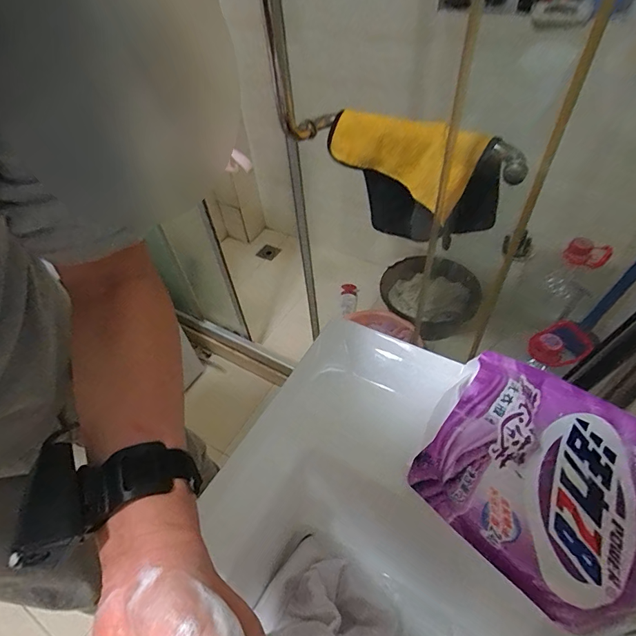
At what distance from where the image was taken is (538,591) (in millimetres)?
341

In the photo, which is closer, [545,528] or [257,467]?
[545,528]

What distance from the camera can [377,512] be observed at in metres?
0.44

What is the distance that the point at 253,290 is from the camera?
80.35 inches

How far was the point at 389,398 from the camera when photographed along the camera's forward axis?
0.50 m

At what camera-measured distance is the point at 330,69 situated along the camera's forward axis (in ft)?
4.60

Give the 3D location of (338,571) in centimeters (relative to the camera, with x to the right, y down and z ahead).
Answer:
(2.3, 28.8, 44.6)

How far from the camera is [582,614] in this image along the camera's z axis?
0.33 meters

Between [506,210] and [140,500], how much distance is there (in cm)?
139.6

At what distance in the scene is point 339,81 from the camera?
4.576 feet

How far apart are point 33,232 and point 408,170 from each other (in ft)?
1.89

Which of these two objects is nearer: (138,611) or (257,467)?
(138,611)

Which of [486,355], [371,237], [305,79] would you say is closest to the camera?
[486,355]

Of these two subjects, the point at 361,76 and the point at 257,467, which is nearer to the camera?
the point at 257,467

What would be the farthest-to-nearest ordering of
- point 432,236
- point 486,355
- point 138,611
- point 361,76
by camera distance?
point 361,76, point 432,236, point 486,355, point 138,611

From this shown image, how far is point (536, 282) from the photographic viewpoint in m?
1.29

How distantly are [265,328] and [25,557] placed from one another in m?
1.80

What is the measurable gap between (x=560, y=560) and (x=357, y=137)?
0.66m

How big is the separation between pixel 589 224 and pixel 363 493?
3.718 ft

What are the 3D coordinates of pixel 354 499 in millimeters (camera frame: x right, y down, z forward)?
(42, 210, 453)

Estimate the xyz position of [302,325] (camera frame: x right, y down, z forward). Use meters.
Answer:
(-0.077, 0.039, 1.946)

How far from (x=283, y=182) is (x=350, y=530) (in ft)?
6.02

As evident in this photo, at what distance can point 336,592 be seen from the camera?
0.43m
